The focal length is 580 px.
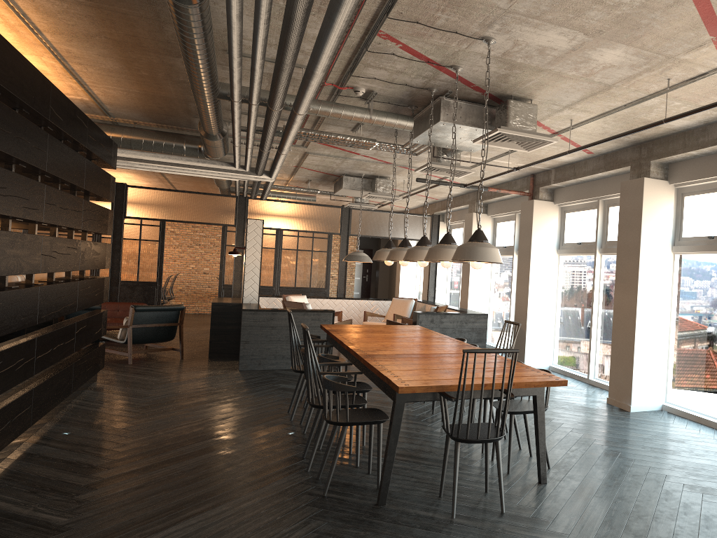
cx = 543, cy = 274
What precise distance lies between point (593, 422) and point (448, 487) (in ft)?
7.69

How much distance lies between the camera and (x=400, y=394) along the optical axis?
3.67 m

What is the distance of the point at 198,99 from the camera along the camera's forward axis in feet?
15.9

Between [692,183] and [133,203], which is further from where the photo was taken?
[133,203]

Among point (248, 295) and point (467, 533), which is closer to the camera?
point (467, 533)

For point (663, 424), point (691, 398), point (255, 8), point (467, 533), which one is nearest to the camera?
point (255, 8)

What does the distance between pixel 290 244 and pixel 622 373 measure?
9106 millimetres

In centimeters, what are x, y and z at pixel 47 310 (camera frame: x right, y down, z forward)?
(-393, 28, 462)

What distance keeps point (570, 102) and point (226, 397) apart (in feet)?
15.5

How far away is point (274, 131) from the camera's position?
553cm

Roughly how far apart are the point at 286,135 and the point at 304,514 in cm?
373

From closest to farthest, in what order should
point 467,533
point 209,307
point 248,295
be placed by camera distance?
point 467,533 → point 248,295 → point 209,307

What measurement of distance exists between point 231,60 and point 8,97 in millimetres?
1537

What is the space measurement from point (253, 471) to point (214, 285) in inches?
520

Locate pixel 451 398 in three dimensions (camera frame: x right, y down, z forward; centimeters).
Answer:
(-56, 75, 354)

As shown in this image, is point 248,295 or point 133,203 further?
point 133,203

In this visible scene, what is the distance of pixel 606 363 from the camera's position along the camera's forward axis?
26.4ft

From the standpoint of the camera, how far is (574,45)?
405cm

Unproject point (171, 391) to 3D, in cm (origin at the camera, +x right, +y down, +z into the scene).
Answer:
(-405, 128, 636)

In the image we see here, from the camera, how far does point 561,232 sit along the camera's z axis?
935 cm

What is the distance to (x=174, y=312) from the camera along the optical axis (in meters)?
8.37

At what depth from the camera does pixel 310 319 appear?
8186mm

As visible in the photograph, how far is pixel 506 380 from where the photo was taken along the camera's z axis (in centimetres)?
381
